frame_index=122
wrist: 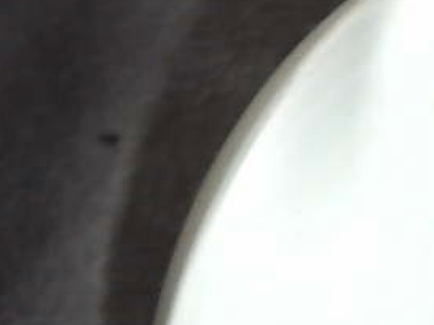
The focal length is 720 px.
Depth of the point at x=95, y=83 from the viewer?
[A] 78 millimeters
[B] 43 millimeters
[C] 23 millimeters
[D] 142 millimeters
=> D
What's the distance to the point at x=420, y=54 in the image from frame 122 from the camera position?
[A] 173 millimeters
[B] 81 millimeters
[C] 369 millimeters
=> A
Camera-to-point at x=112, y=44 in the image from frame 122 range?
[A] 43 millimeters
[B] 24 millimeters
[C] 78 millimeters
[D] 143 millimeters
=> D
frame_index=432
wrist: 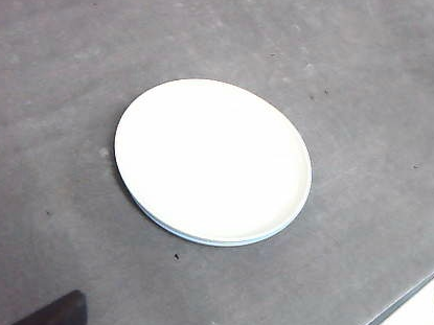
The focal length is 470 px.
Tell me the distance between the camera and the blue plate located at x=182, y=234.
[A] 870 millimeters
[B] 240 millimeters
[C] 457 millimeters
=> C
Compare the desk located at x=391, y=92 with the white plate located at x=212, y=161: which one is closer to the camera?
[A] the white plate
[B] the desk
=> A
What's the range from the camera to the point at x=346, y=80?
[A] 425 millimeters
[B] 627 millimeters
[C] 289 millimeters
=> B
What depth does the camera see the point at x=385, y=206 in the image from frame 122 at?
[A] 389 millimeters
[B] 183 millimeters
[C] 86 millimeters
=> B
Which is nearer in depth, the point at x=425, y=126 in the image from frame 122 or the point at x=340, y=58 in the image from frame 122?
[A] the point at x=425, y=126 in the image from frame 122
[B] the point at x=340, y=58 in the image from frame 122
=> B
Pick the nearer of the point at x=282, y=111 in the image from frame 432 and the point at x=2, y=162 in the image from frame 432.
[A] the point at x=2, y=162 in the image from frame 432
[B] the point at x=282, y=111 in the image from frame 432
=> A
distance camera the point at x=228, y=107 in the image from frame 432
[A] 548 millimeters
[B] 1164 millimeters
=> A
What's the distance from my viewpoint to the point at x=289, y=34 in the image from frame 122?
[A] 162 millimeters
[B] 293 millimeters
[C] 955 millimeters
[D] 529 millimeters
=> A
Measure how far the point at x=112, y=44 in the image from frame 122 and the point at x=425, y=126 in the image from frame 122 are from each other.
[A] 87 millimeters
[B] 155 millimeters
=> A
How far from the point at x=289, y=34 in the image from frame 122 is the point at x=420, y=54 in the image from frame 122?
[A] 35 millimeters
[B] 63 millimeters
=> A
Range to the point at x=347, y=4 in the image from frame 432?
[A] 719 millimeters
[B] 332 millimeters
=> A
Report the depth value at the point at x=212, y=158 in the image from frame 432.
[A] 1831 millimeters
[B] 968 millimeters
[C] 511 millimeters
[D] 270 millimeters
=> C
